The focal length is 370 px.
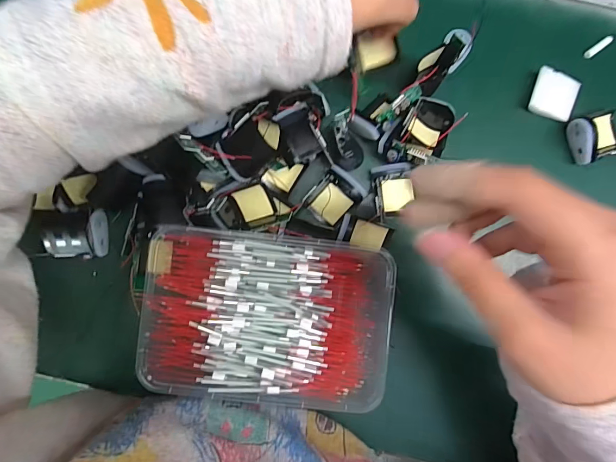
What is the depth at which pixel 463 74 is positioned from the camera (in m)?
0.32

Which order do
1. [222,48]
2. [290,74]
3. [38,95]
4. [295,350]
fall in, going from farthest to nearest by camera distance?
[295,350] → [290,74] → [222,48] → [38,95]

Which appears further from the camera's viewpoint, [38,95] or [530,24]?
[530,24]

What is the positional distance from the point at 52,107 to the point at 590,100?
37.2 centimetres

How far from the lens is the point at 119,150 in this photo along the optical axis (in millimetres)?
206

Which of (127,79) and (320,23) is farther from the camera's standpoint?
(320,23)

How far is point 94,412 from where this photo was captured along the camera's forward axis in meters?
0.26

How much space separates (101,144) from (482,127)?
0.965 ft

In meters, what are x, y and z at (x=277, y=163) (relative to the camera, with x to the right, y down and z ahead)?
(-0.024, -0.051, 0.287)

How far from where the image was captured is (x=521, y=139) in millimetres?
321

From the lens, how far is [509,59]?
31.1 cm

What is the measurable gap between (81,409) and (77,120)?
196mm

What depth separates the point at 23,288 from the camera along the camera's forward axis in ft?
0.76

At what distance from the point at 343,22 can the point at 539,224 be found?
0.14 metres

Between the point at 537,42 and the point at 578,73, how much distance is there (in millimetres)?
42

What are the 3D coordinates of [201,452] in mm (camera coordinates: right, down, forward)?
(-66, 138, 233)

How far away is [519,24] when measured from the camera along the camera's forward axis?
0.31 meters

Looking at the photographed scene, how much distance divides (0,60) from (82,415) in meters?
0.21

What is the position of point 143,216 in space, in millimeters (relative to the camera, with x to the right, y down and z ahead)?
(-130, -12, 297)

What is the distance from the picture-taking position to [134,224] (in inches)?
11.70

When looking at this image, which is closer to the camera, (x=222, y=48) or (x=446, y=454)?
(x=222, y=48)

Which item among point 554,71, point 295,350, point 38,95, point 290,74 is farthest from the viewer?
point 554,71

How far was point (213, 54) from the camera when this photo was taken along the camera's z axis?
178 mm
